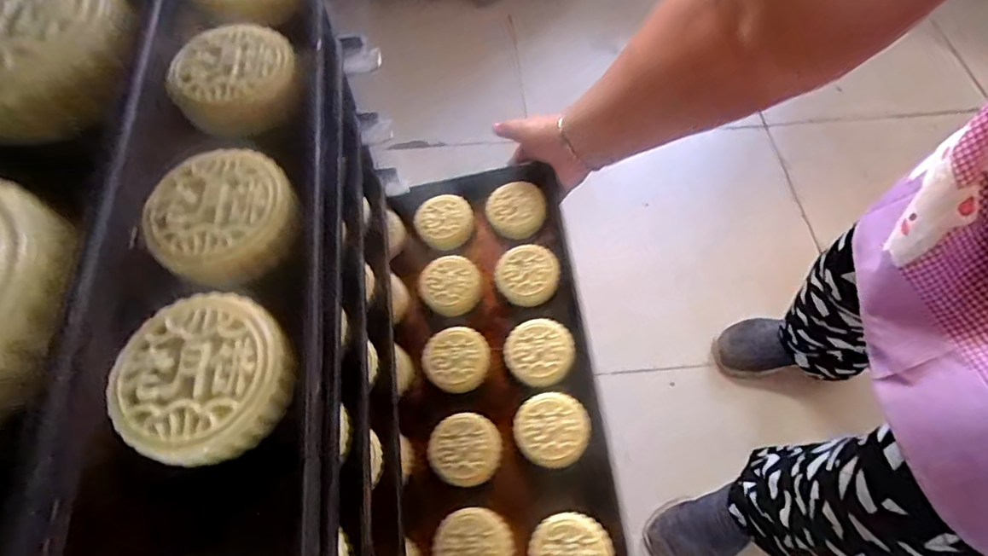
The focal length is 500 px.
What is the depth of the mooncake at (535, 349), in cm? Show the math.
Edge pixels: (503, 352), (575, 352)
Physical span ≈ 7.8 cm
Apparent span = 575 − 503 = 72 px
Distance from the camera = focal length × physical span ÷ apparent span = 500 × 7.8 ÷ 72 = 54.2 cm
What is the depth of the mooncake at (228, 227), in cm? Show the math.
Edge pixels: (141, 218), (297, 218)
Physical span ≈ 7.9 cm
Apparent span = 297 − 141 = 156 px
Distance from the camera = focal length × physical span ÷ apparent span = 500 × 7.9 ÷ 156 = 25.3 cm
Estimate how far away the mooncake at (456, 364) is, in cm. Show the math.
Edge pixels: (421, 360), (490, 360)
Physical span ≈ 7.8 cm
Apparent span = 490 − 421 = 69 px
Distance from the camera = focal length × physical span ÷ apparent span = 500 × 7.8 ÷ 69 = 56.5 cm
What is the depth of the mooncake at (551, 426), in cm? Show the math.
Edge pixels: (512, 429), (591, 429)
Physical span ≈ 8.0 cm
Apparent span = 591 − 512 = 79 px
Distance from the camera = focal length × physical span ÷ apparent span = 500 × 8.0 ÷ 79 = 50.6 cm
